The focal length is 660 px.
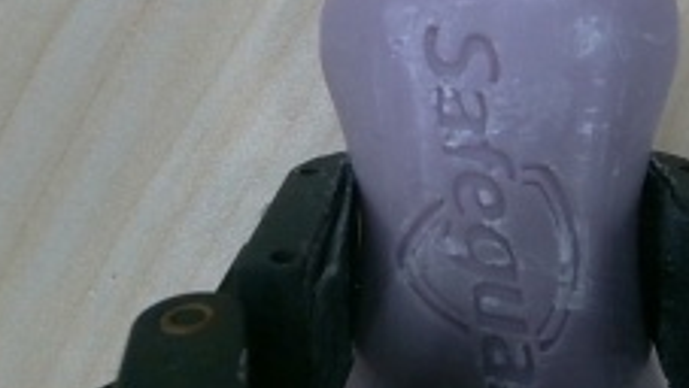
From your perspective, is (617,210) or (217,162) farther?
(217,162)

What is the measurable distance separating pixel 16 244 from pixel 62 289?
0.012 m

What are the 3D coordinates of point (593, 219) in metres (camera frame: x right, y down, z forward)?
(0.030, 0.003, 0.076)

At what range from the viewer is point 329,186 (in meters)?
0.088

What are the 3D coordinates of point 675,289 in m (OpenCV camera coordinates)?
(0.040, 0.012, 0.075)

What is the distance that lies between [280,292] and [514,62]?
3.7 cm

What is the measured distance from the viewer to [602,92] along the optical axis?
2.91 inches

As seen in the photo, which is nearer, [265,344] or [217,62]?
[265,344]

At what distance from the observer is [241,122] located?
119 mm

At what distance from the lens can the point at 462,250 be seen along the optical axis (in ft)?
0.257

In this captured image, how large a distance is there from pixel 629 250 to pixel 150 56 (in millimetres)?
88

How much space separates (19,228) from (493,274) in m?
0.091

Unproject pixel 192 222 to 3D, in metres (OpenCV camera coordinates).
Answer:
(-0.026, 0.005, 0.122)

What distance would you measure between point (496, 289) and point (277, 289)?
0.026 meters

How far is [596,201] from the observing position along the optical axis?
0.250ft

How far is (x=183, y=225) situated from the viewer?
12.2 cm

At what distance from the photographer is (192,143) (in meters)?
0.121

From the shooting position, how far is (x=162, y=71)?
12.2cm

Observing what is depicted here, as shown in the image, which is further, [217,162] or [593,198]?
[217,162]

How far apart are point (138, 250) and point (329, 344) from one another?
59 mm

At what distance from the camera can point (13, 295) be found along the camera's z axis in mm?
129
